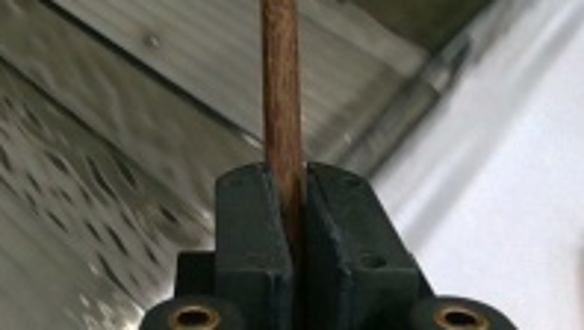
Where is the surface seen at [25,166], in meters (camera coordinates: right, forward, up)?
(-0.092, 0.212, 0.000)

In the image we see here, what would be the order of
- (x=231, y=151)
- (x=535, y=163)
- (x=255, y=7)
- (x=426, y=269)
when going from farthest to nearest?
(x=255, y=7) > (x=535, y=163) > (x=426, y=269) > (x=231, y=151)

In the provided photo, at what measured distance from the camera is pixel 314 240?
0.300 feet

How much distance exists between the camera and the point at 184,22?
32.2 centimetres

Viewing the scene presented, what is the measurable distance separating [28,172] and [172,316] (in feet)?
0.541

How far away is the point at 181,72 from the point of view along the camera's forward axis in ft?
0.978

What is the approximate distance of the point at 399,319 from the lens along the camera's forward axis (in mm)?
75

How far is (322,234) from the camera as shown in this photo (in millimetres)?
87

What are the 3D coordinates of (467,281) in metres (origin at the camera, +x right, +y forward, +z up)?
(0.068, 0.257, -0.046)

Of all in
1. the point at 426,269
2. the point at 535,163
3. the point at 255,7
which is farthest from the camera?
the point at 255,7

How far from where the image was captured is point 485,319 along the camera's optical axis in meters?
0.072

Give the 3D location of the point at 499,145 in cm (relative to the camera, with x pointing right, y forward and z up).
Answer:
(9.6, 30.9, 0.9)

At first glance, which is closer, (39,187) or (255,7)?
(39,187)

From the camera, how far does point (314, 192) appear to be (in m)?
0.096

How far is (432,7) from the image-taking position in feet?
1.002

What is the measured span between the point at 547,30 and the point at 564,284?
6.75 inches

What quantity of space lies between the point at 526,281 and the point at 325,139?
0.328ft

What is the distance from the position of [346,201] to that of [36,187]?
0.157 metres

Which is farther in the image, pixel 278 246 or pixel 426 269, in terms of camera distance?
pixel 426 269

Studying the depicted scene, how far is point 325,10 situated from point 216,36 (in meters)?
0.061

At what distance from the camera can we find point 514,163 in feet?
1.000

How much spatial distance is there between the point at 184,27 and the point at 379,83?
10.0 cm

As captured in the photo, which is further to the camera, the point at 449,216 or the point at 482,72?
the point at 482,72
